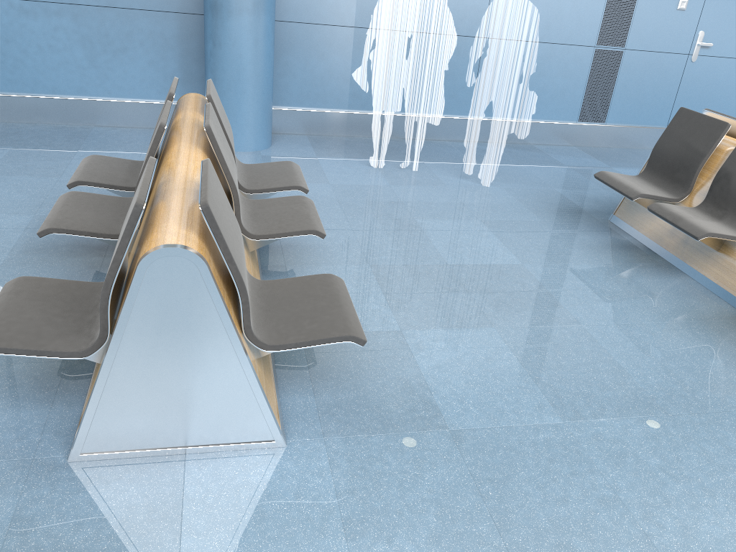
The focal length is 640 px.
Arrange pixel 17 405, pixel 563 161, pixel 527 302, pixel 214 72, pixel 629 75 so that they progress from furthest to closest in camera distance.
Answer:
pixel 629 75, pixel 563 161, pixel 214 72, pixel 527 302, pixel 17 405

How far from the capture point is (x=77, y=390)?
248 centimetres

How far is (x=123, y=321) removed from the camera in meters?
1.95

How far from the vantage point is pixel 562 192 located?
5435mm

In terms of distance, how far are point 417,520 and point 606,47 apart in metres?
6.02

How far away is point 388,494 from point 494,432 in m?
0.56

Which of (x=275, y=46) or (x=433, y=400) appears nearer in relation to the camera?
(x=433, y=400)

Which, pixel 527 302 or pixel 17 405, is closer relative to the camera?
pixel 17 405

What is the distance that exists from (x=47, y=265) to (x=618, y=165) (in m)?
5.33

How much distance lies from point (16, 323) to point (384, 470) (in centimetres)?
134

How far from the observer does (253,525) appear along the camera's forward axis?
1974 mm

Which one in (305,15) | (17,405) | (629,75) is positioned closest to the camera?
(17,405)

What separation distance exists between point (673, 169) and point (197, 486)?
12.4 ft

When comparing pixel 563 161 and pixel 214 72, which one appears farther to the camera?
pixel 563 161

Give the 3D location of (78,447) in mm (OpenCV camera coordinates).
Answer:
(-961, 570, 2118)

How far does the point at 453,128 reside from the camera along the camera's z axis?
6.64 metres

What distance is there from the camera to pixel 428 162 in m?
5.86

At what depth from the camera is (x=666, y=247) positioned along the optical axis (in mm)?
4301

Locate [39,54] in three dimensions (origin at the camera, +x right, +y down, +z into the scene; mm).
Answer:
(-2871, -1936, 5566)

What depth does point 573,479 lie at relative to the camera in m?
2.29

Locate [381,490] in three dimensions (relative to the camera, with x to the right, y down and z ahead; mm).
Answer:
(45, 726, 2156)

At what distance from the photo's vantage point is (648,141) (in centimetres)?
720

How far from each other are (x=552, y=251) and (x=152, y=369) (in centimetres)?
293
